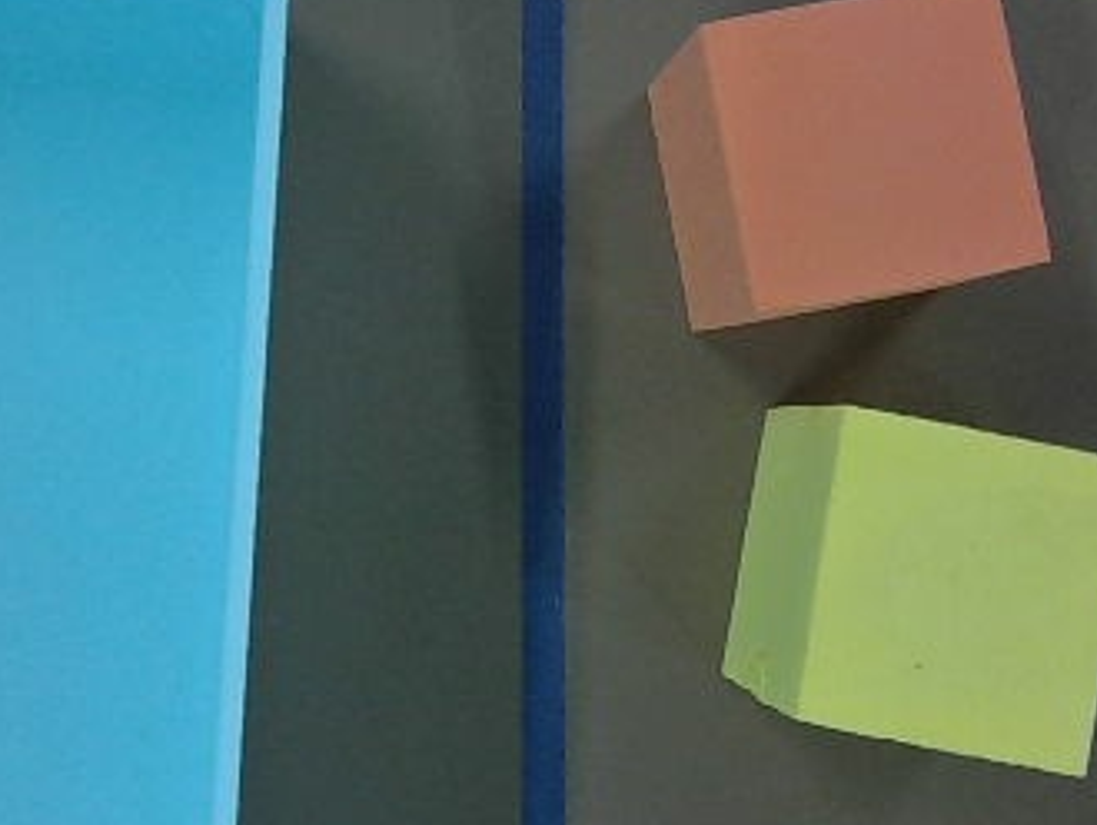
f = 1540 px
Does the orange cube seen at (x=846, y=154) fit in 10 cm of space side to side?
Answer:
Yes
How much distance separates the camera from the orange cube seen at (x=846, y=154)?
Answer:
31 cm
